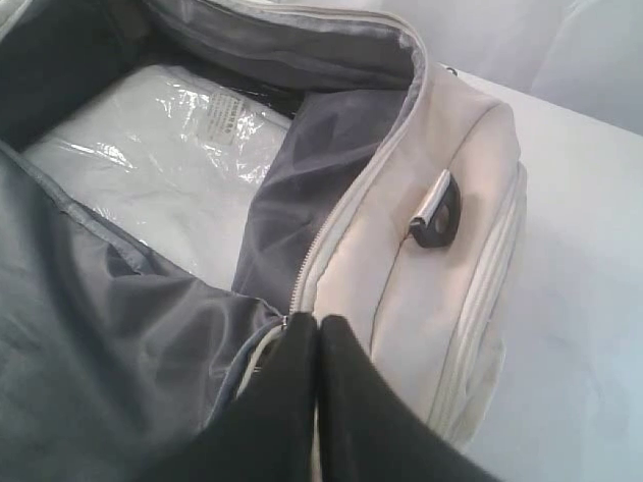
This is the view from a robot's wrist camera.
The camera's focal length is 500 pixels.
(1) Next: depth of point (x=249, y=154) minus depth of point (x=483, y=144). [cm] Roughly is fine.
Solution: 17
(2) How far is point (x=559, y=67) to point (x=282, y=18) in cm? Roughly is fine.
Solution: 51
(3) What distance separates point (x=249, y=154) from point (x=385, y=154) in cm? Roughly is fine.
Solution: 21
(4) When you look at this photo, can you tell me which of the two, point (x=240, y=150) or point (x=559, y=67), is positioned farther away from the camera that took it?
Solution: point (x=559, y=67)
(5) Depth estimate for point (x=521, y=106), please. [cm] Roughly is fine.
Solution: 65
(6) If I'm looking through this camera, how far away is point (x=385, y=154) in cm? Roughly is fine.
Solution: 28
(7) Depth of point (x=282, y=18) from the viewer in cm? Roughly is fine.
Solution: 35
